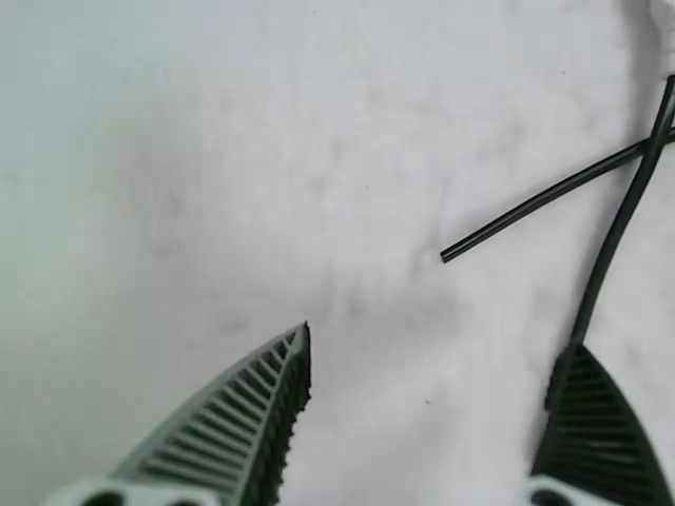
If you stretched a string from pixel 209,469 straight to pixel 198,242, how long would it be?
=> 9 cm.
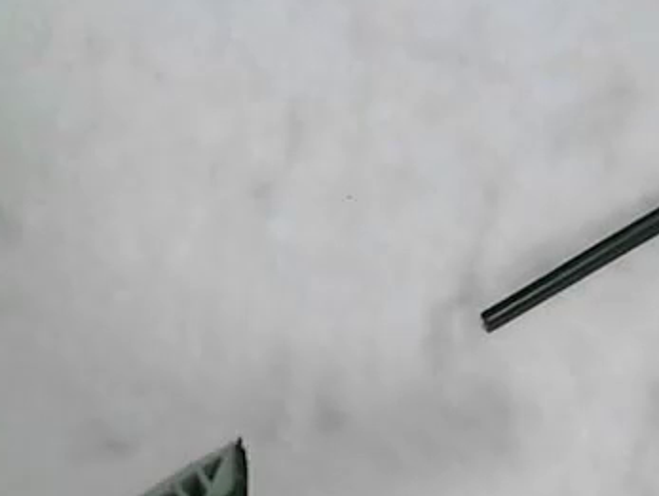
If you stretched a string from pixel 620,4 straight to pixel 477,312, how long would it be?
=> 6 cm.
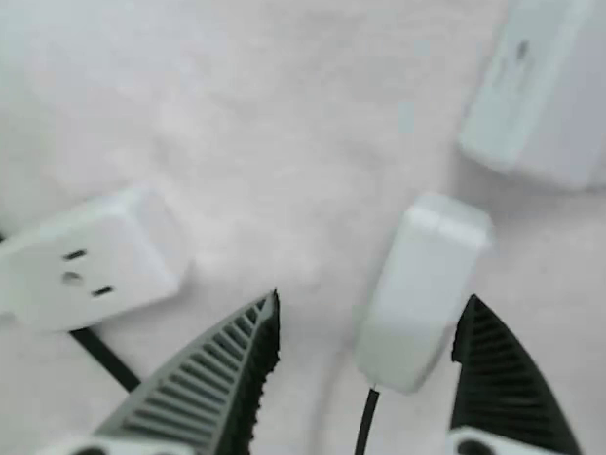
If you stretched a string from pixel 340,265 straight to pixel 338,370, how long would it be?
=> 4 cm.
